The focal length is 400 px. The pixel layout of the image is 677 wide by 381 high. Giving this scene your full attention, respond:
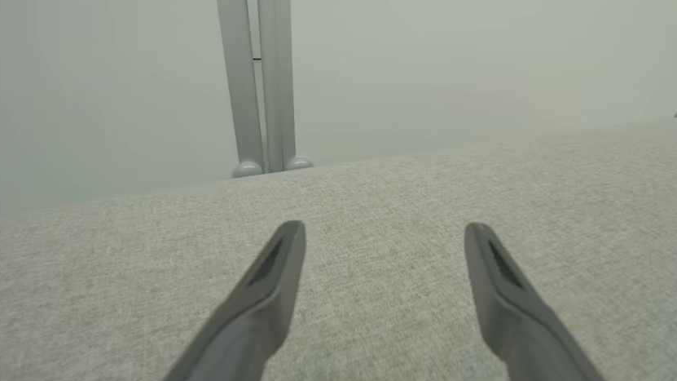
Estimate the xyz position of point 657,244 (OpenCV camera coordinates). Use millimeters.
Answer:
(152, 25, 173)

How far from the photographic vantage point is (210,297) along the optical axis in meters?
0.145

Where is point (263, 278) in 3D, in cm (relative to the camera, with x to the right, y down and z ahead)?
(-1.6, 1.9, 8.4)

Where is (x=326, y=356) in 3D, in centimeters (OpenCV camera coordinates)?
(-0.4, 5.1, 12.0)

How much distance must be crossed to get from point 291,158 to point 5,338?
1.476 ft

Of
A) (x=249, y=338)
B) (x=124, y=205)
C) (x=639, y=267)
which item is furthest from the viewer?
(x=124, y=205)

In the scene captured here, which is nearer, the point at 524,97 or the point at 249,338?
the point at 249,338

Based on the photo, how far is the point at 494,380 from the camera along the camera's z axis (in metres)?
0.111

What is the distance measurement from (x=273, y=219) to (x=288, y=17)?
14.20 inches

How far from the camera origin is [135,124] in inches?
19.09

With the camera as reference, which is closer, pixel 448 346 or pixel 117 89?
pixel 448 346

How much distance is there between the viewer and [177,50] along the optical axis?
1.530 feet

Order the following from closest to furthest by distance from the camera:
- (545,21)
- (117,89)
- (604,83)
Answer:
(117,89), (545,21), (604,83)

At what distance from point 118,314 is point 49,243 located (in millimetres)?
69

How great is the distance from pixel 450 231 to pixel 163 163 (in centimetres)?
43.3

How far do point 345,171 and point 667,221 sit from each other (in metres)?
0.183

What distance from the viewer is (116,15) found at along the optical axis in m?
0.433

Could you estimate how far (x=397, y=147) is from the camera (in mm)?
615

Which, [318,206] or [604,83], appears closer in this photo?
[318,206]

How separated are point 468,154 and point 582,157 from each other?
83mm

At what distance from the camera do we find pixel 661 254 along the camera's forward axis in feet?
0.545

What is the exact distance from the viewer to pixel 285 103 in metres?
0.530

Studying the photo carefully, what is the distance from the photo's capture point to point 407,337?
0.126 m
